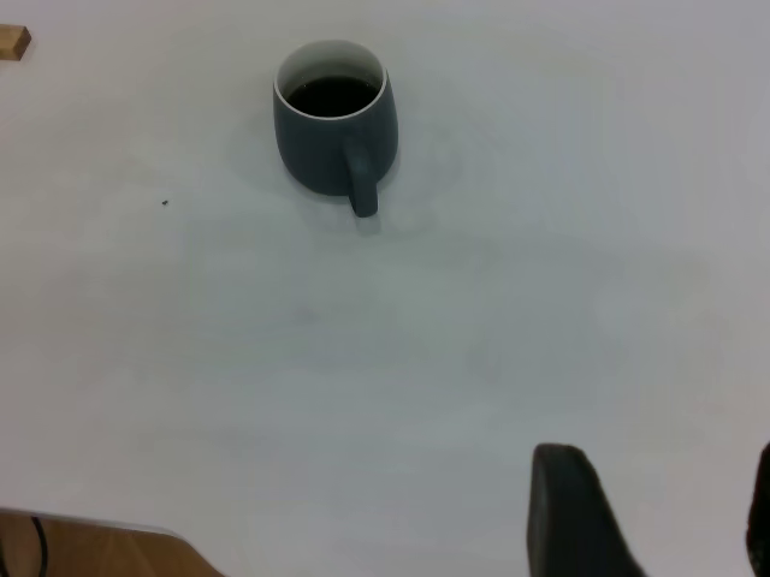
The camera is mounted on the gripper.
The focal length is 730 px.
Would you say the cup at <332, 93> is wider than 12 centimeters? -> no
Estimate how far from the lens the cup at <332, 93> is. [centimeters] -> That's 57.0 centimeters.
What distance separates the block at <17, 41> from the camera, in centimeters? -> 64.4 centimeters, roughly.
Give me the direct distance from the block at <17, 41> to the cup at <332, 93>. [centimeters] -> I'd say 29.6 centimeters.
